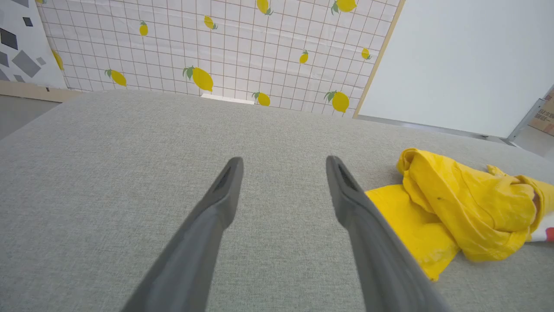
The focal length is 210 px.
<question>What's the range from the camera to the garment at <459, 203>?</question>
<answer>193 mm from the camera.</answer>
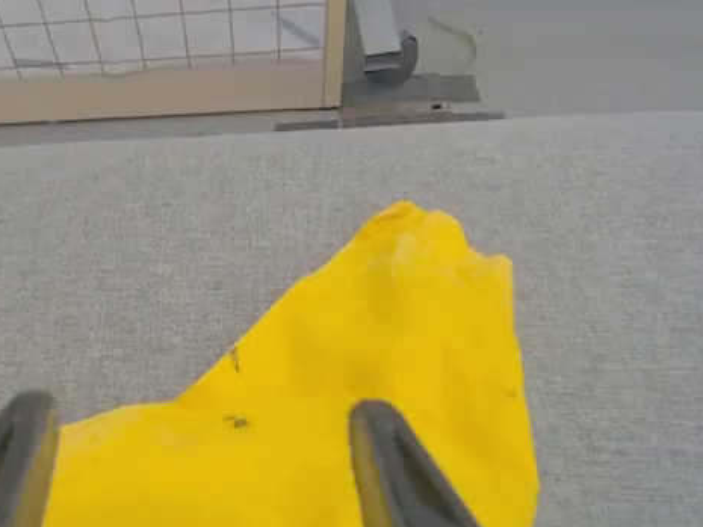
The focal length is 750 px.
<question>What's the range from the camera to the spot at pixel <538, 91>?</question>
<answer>936 mm from the camera.</answer>
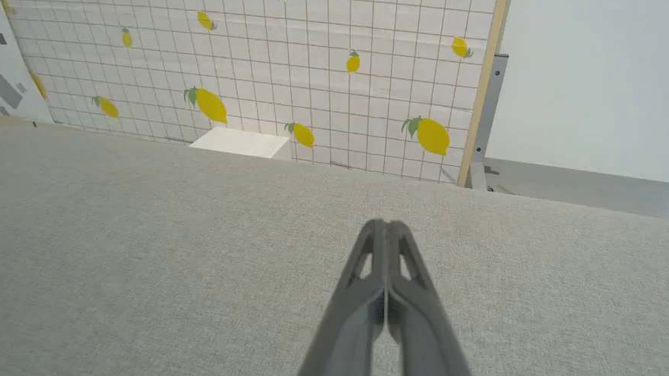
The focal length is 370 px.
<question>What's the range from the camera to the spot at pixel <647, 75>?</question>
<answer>820 mm from the camera.</answer>
